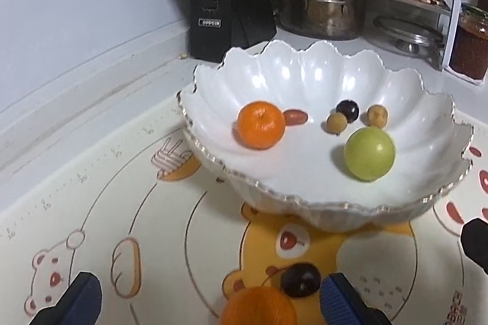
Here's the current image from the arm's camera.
From the tangerine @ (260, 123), is the black knife block @ (237, 18) down or up in the frame? Return JSON. Answer: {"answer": "up"}
Does the black knife block @ (237, 18) appear to the left or to the right of the green round fruit @ (369, 149) in the frame? Return JSON. Answer: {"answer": "left"}
So to get the tangerine to the black knife block @ (237, 18), are we moving it closer to the camera or farther from the camera? Return JSON. Answer: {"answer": "farther"}
Direction in the image for moving the tangerine to the white scalloped bowl @ (303, 178)? Answer up or down. Return JSON. Answer: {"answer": "down"}
The black knife block @ (237, 18) is staying where it is; to get the green round fruit @ (369, 149) there, must it go farther from the camera or closer to it? Return JSON. Answer: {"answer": "farther"}
From the camera's view, to reach the green round fruit @ (369, 149), which way must the tangerine travel horizontally? Return JSON. Answer: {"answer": "right"}
i want the white scalloped bowl @ (303, 178) where the green round fruit @ (369, 149) is. how far left/right, up/down and forward/back in camera terms? [centimetres] Positive means left and up and forward. Return JSON. Answer: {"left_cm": -5.2, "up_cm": 2.5, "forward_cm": -3.2}
Is a gripper opening of 10 cm too small to fit around the tangerine? Return JSON. Answer: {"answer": false}
